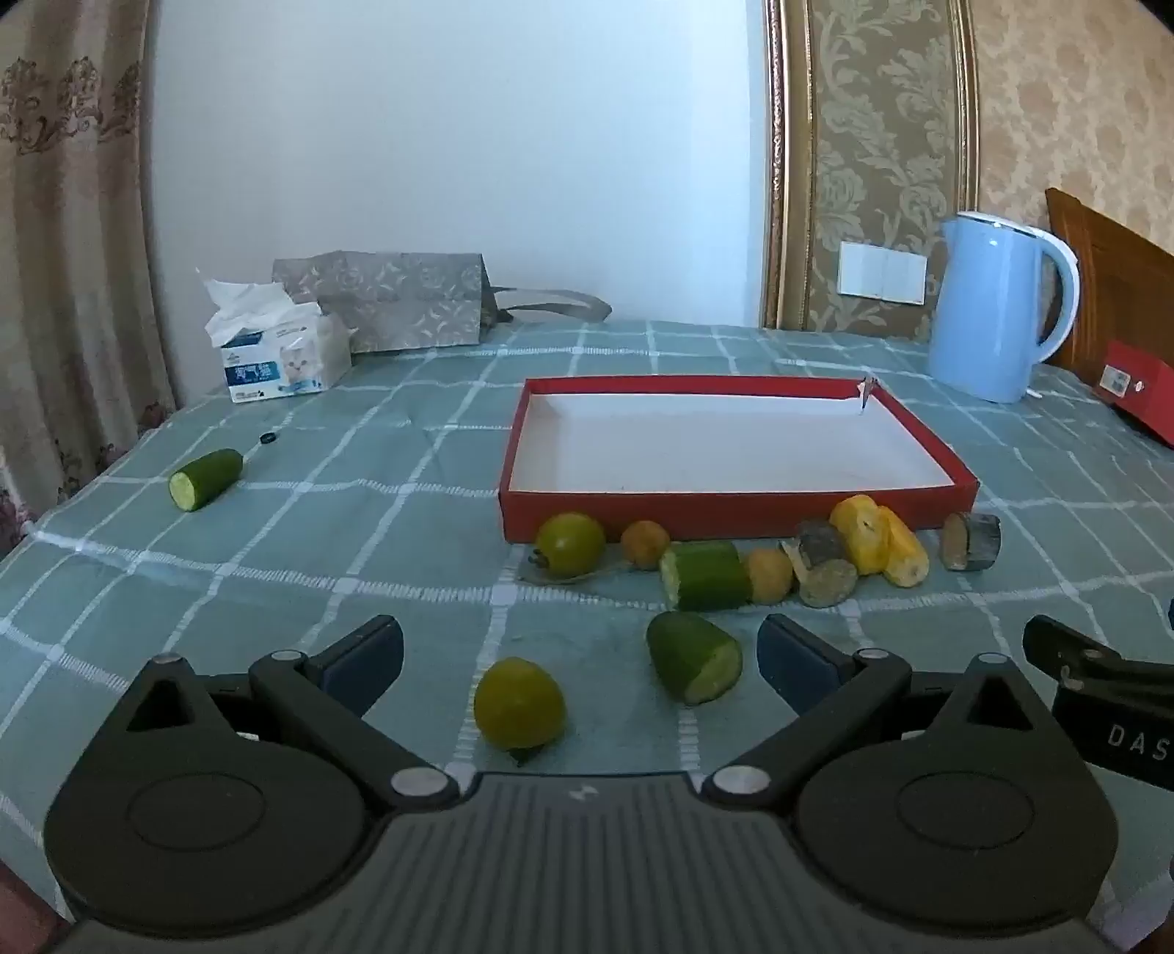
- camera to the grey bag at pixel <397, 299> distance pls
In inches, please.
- 24.9 inches
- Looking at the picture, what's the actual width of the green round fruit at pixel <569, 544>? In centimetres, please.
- 3.6 centimetres
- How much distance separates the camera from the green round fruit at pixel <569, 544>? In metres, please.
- 0.275 metres
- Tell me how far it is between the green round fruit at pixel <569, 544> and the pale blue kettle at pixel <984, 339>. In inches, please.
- 23.5 inches
